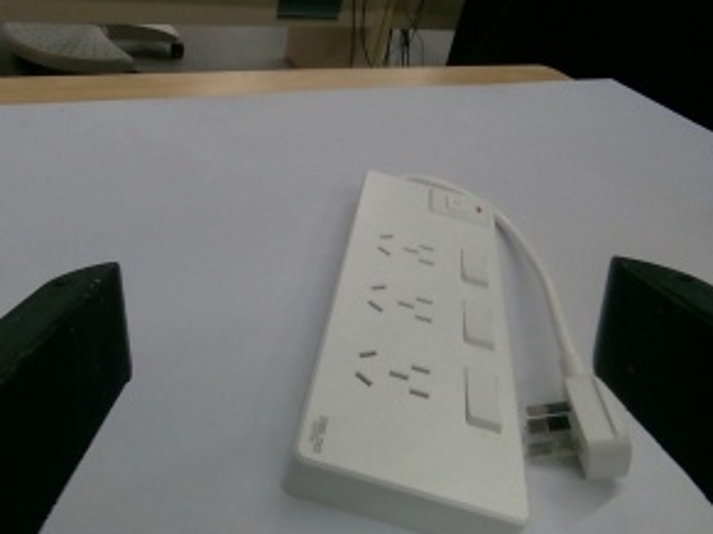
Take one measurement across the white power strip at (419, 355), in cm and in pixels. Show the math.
Actual size ~ 8.3 cm
Opposite edges: (326, 332), (514, 379)
Size in pixels = sqrt((514 - 326)**2 + (379 - 332)**2) = 194 px
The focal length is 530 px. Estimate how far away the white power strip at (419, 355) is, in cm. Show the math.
Depth = focal length * actual size / size in pixels = 530 * 8.3 / 194 = 22.7 cm
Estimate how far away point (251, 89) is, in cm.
50.9
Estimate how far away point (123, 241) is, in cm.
28.9
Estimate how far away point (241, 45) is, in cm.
229.9
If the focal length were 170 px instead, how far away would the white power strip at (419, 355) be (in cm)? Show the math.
Depth = focal length * actual size / size in pixels = 170 * 8.3 / 194 = 7.3 cm
